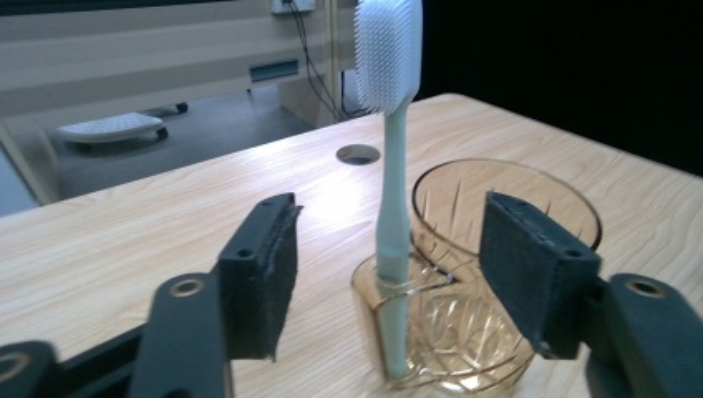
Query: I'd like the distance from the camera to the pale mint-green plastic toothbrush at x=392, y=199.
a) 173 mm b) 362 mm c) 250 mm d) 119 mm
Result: d
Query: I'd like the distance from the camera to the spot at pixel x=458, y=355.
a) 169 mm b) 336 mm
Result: a
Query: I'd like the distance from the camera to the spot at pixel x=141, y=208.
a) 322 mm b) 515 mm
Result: a
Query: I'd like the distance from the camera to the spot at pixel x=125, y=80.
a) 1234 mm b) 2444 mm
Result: a
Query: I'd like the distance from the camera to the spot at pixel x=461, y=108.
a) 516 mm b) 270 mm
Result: a
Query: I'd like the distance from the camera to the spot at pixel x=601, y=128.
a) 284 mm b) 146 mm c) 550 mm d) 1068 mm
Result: d
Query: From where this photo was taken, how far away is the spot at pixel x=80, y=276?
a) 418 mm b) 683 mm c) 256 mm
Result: c
